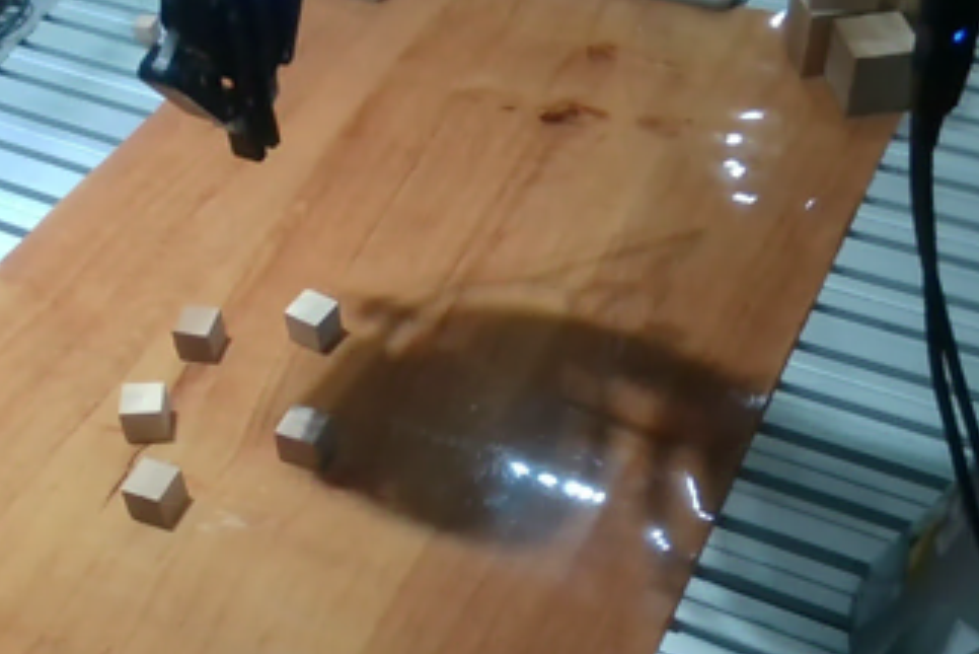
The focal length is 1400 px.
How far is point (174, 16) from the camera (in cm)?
74.0
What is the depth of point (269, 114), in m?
0.822
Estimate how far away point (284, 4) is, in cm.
80.2
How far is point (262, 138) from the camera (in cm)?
82.5
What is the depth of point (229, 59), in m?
0.772
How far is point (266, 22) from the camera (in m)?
0.782
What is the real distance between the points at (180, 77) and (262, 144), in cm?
9.4
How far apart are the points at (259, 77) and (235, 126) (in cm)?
3.2
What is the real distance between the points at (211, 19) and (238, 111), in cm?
6.5
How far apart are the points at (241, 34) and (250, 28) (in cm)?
1.5
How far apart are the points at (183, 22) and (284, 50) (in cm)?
8.9
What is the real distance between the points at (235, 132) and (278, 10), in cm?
7.3
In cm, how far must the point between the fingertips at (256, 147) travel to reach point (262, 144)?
1.5
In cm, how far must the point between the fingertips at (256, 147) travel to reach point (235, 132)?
2.5
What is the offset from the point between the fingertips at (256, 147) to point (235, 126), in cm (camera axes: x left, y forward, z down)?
0.9, -2.6, -0.7
